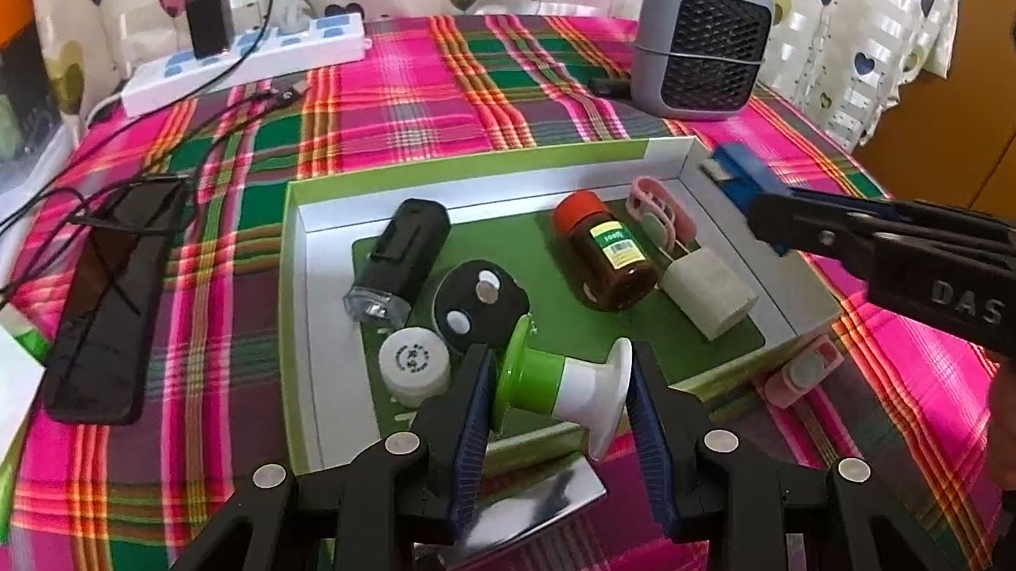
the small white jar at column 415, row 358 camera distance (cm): 15.7
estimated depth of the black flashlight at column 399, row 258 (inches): 7.2
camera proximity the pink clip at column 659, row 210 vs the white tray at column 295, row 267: white tray
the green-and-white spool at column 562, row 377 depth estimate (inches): 4.2
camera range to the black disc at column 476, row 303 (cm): 17.9
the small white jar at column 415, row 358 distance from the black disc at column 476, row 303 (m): 0.034
